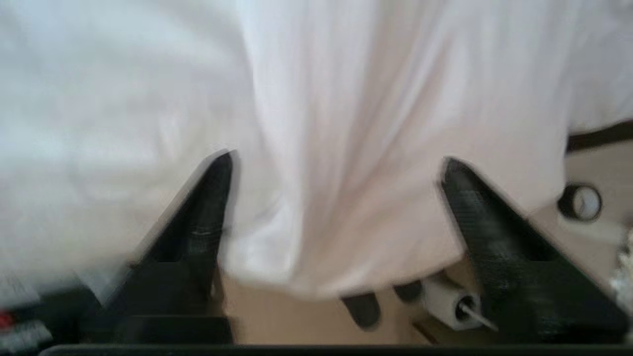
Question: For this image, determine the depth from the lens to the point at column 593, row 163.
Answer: 46.8 centimetres or so.

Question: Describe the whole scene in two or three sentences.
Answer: A blurry view shows a large piece of white or pale pink fabric filling most of the picture, with soft folds running down it. Two dark gripper fingers reach in from the lower left and lower right. Below the fabric is a tan surface with a few items on it, including a white roll and some dark objects.

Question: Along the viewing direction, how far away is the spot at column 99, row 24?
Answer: About 22.8 centimetres.

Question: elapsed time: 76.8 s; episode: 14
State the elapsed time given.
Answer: 76.8 s

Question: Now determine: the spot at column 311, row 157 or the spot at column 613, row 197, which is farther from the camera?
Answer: Farther: the spot at column 613, row 197

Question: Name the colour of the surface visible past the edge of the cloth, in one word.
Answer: Tan

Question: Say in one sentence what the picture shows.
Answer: A pale, folded piece of cloth lies in front of two black gripper fingers, with a few small objects on a tan surface beyond its edge.

